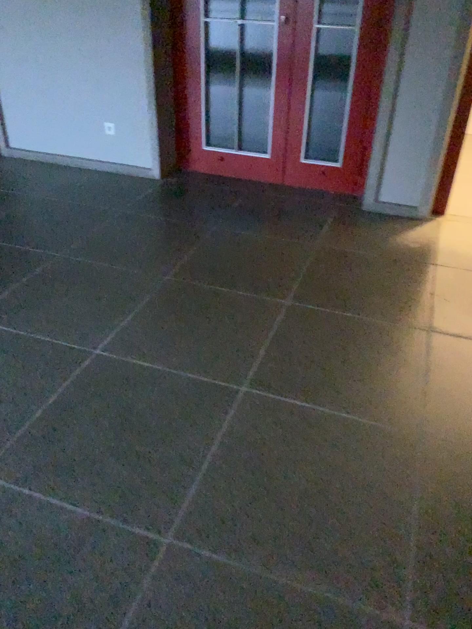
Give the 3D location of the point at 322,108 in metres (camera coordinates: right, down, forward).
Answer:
(0.60, -1.39, 3.62)

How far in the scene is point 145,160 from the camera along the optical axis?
13.2 feet

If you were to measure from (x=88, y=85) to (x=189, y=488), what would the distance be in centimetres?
328

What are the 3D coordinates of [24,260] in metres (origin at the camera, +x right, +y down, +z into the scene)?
(-1.17, -0.26, 2.91)

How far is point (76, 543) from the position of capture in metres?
1.51

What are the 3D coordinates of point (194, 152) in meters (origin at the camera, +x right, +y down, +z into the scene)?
(-0.32, -1.22, 4.10)

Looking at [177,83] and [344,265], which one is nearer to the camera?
[344,265]

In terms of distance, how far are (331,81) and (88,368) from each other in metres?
2.57

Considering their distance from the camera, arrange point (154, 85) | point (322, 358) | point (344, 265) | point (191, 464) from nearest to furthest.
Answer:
point (191, 464)
point (322, 358)
point (344, 265)
point (154, 85)

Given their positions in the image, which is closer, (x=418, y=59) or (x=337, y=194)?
(x=418, y=59)

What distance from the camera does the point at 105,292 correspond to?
2.65m

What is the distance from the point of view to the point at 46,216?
3.43 meters

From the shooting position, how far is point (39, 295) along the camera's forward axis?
103 inches

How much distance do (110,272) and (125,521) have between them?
154cm

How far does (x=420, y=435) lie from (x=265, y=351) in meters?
0.71

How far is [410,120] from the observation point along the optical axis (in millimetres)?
3250

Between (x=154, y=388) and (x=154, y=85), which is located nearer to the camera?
(x=154, y=388)

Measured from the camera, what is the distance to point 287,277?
280 cm

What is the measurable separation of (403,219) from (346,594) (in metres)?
2.65

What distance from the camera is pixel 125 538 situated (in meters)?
1.52

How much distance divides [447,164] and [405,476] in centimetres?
237

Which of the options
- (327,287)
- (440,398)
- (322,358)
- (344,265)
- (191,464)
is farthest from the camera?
(344,265)

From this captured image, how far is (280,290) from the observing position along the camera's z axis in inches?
106
